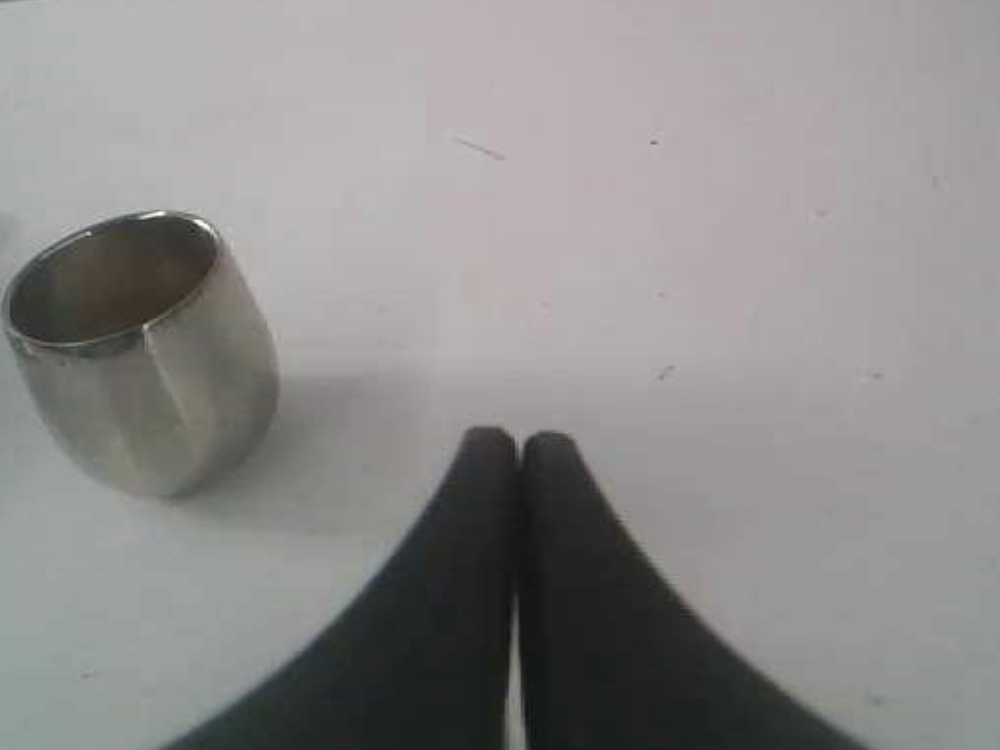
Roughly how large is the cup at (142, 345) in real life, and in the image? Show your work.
Actual span: about 9.5 cm
Edges: (83, 227), (209, 479)
Span in pixels = sqrt((209 - 83)^2 + (479 - 227)^2) = 282 px
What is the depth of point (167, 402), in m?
0.30
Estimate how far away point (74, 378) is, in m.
0.29
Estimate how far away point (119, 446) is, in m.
0.31
